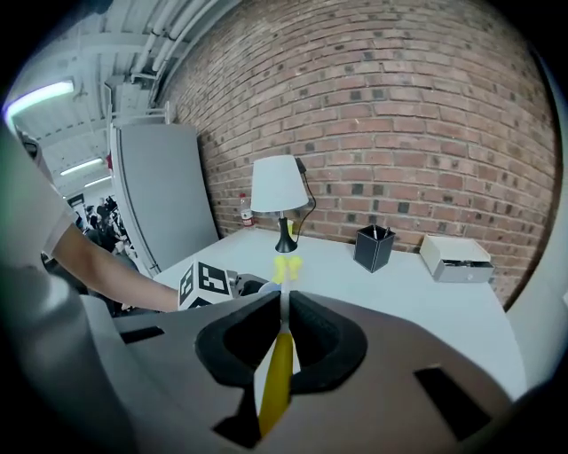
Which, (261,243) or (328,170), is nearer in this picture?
(328,170)

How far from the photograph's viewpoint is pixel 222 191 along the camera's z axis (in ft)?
2.896

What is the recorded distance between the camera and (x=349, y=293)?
1.036 feet

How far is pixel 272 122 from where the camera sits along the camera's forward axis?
1.721ft

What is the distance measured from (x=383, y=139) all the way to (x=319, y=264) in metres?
0.494

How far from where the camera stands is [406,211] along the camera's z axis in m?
0.397

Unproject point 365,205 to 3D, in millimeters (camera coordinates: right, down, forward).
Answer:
(306, -76, 474)

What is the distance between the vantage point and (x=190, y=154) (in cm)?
72.8

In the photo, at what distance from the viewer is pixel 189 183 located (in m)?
0.762

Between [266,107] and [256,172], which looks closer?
[256,172]

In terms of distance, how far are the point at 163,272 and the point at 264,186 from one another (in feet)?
1.910

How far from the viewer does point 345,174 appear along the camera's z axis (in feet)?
1.542

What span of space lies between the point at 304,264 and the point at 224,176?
744mm

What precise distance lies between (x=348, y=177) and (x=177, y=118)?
1.622 meters

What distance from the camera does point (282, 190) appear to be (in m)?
0.406

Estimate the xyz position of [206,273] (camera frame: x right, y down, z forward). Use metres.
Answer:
(-0.119, 0.073, 0.178)

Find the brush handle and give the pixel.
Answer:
[276,380]

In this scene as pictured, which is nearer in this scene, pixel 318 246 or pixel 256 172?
pixel 256 172
